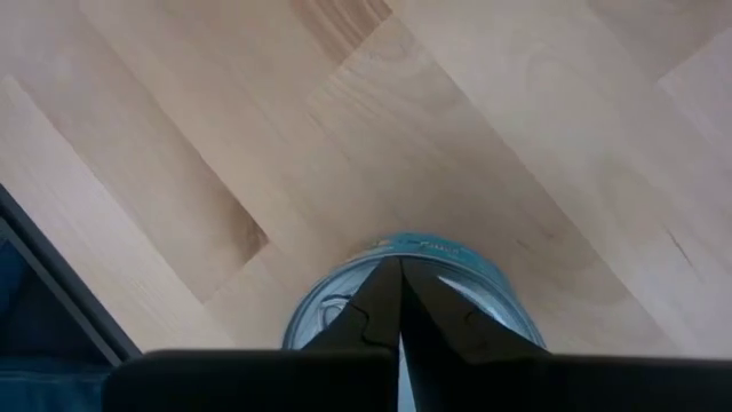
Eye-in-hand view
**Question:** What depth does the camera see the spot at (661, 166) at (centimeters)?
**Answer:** approximately 11.9 cm

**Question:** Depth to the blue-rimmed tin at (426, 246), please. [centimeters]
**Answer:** approximately 13.7 cm

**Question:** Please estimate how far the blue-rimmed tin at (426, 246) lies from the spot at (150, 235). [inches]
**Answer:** approximately 4.7 in

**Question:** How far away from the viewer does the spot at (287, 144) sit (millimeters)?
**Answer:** approximately 144 mm

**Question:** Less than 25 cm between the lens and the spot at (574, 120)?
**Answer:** yep

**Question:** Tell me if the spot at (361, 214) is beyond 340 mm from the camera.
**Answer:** nope

